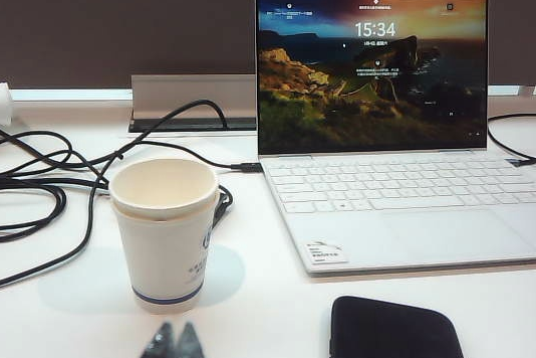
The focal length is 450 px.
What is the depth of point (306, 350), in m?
0.300
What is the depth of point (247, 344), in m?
0.304
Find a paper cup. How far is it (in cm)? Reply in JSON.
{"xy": [166, 236], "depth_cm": 28.7}
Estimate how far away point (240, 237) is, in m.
0.412
